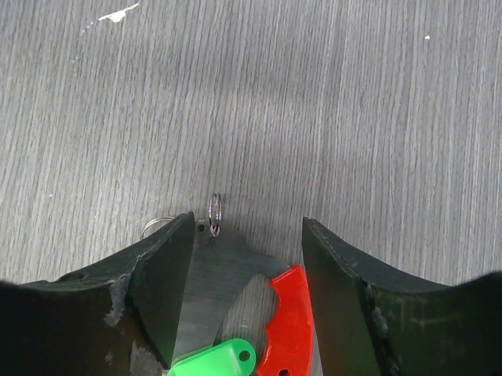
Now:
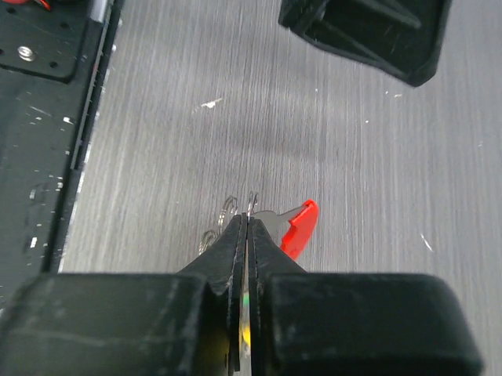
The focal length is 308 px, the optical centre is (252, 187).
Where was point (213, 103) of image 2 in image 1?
[122, 12]
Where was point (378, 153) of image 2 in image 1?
[445, 97]
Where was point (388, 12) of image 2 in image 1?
moved
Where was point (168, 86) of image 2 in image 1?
out of view
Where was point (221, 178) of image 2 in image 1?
[133, 152]
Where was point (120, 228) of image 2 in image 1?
out of view
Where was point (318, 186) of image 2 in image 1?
[320, 163]
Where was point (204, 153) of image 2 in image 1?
[102, 106]
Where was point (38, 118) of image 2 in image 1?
out of view
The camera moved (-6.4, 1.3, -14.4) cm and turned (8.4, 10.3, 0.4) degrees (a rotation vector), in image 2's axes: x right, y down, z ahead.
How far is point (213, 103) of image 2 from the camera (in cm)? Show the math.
Match in image 1: (122, 12)
Lens distortion: small
Without the rotation = (122, 12) rotated by (-8.4, -10.3, -0.4) degrees = (62, 55)
Disparity in x = 62 - 213 = -151 px
Pixels from centre = 62 - 252 = -190 px
Depth = (focal length * move right - pixels from centre * move ahead) / disparity = (308 * (-6.4) - (-190) * (-14.4)) / (-151) = (-1971.2 - 2736) / (-151) = -4707.2 / (-151) = 31.2 cm
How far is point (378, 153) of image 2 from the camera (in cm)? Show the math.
Match in image 1: (445, 97)
Lens distortion: small
Without the rotation = (445, 97) rotated by (-8.4, -10.3, -0.4) degrees = (370, 149)
Disparity in x = 370 - 378 = -8 px, too small to triangulate
Depth ~ 36.2 cm
